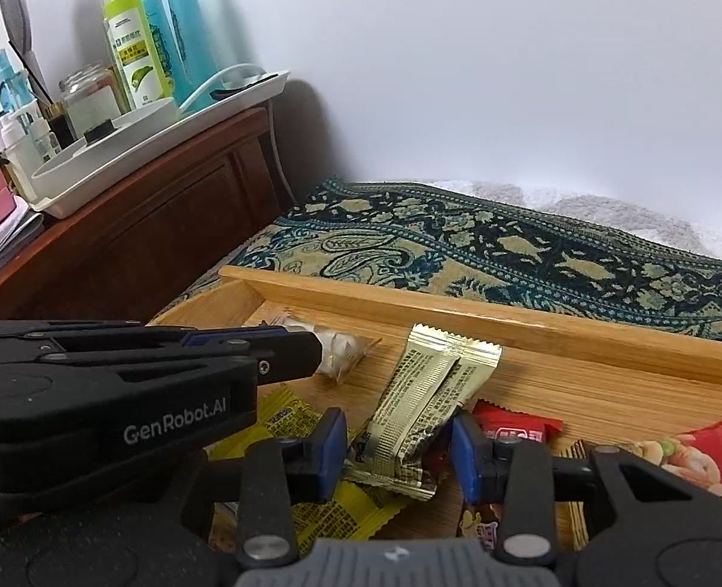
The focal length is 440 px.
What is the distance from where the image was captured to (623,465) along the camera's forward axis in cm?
7.3

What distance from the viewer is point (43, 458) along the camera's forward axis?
0.197 ft

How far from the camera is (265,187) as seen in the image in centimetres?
45.0

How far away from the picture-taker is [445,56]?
34.9cm

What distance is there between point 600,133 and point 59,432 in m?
0.38

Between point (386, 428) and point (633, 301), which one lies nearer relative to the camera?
point (386, 428)

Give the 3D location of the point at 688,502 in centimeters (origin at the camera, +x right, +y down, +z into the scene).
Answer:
(5.4, 3.5, 5.4)

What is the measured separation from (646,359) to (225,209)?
38.1 centimetres

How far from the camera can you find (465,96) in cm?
36.1

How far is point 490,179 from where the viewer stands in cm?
39.5

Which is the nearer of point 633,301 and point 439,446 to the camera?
point 439,446

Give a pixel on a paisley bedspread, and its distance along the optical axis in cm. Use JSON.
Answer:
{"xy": [614, 265], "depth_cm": 25.1}

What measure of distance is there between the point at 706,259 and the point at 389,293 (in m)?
0.23

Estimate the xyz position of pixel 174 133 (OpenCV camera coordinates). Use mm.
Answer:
(-170, -144, 360)

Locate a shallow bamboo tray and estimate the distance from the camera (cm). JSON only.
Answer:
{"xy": [554, 330], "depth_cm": 18.5}

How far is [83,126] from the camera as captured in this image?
49.0 cm

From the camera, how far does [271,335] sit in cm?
16.0

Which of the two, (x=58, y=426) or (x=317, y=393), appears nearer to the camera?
(x=58, y=426)

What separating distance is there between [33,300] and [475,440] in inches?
13.24
